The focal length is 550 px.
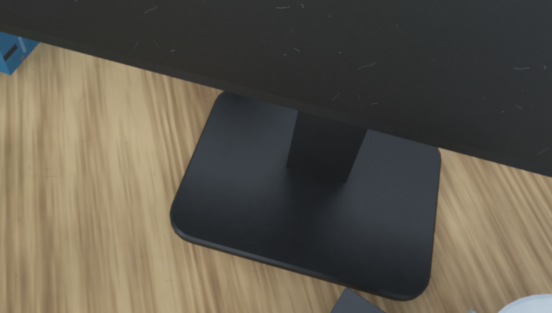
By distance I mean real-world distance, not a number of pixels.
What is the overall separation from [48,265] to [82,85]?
0.18 metres

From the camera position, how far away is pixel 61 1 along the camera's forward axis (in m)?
0.38

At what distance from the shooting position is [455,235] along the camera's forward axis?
1.581ft

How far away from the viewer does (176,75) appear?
0.41 meters

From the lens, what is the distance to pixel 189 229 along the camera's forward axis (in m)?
0.45

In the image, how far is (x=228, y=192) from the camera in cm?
47.0

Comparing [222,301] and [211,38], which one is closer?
[211,38]

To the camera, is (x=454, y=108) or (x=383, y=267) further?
(x=383, y=267)

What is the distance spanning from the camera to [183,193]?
1.526 feet

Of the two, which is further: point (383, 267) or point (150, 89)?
point (150, 89)

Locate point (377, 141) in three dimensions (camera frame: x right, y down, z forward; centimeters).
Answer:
(9.5, -1.4, 51.8)

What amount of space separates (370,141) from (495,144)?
146 millimetres

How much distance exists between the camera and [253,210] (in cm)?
46.3

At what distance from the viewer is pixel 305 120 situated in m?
0.43

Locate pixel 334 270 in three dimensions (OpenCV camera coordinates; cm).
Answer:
(4.6, 9.1, 44.1)

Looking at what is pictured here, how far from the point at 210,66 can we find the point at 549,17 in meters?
0.22

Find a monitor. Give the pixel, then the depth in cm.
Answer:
(338, 94), 38.5 cm

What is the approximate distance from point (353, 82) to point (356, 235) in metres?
0.15
